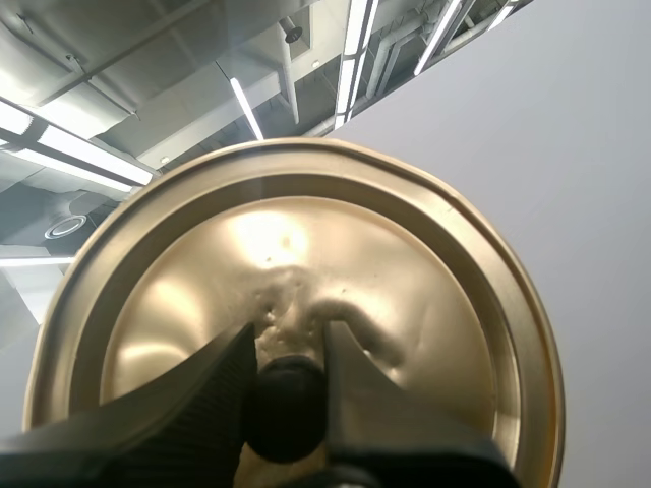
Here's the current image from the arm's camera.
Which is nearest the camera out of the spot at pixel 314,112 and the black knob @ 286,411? the black knob @ 286,411
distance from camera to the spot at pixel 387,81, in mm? around 3531 mm
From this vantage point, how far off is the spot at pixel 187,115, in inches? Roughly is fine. around 110 in
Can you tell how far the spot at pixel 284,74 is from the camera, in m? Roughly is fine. around 2.92 m
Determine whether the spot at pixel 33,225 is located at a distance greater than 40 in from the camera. yep
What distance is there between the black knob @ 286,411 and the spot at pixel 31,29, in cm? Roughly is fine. around 228 cm
